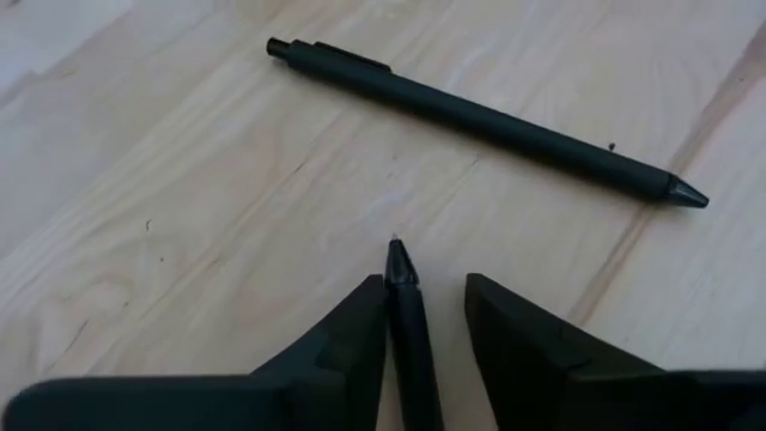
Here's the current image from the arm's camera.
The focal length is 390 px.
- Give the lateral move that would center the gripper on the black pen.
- For the black pen: 0.5 cm to the left.
